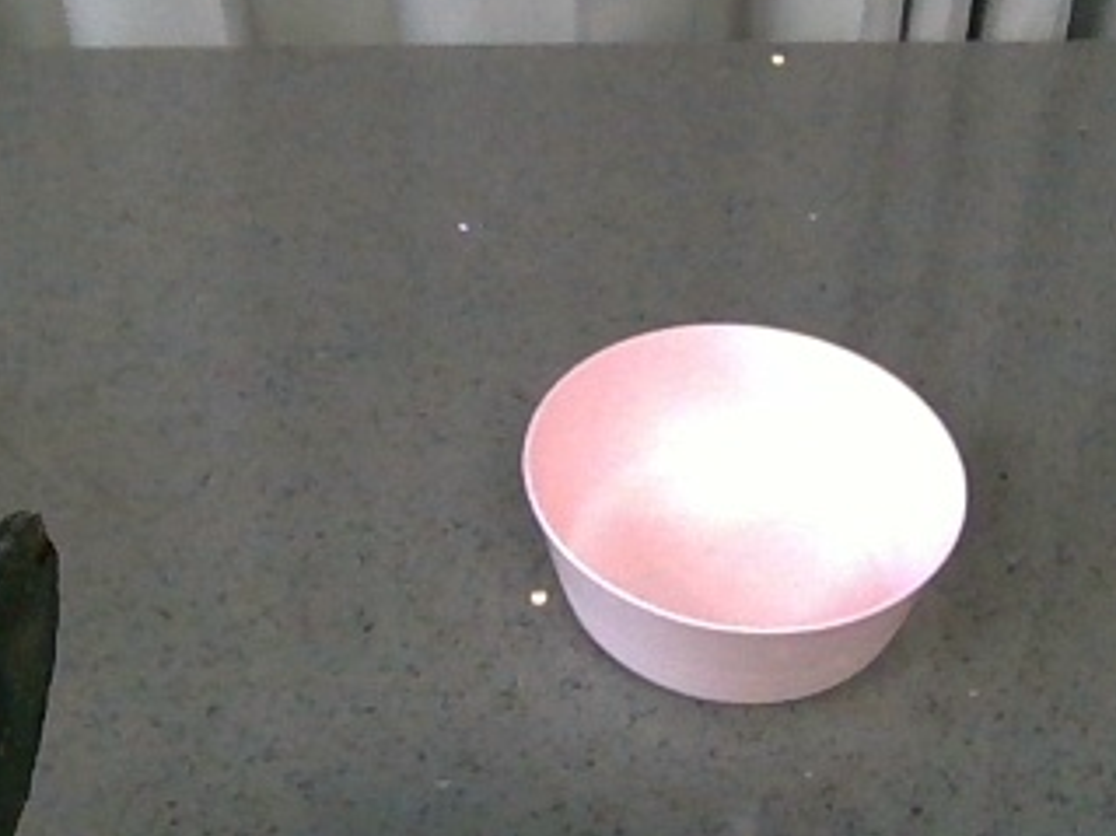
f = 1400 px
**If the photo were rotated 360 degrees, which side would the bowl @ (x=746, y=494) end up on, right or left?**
right

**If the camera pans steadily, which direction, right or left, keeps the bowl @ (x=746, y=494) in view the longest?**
right

